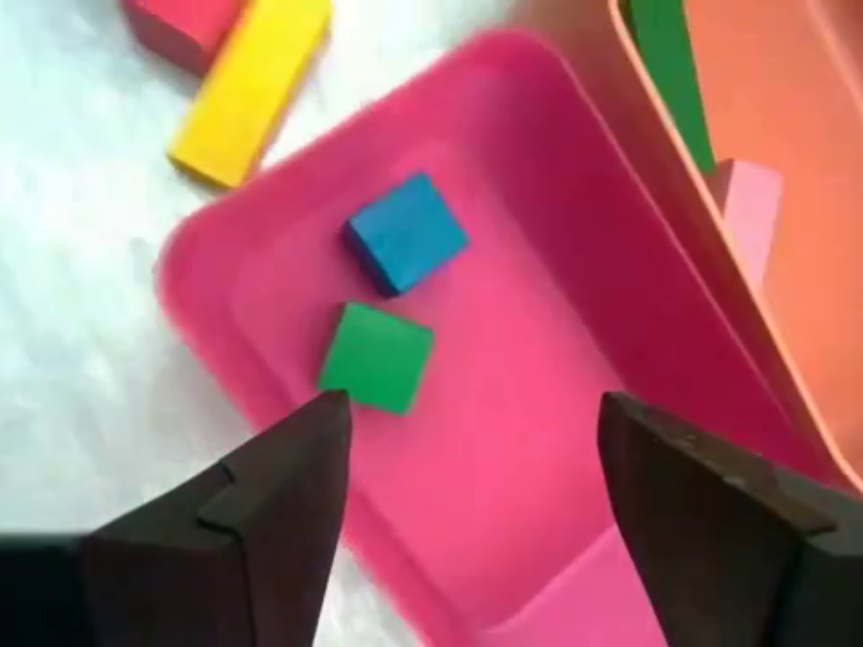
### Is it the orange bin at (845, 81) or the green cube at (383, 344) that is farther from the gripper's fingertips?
The orange bin

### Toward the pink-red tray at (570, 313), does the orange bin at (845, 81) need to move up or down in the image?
Down

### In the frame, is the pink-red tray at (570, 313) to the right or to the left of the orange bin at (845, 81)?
Left

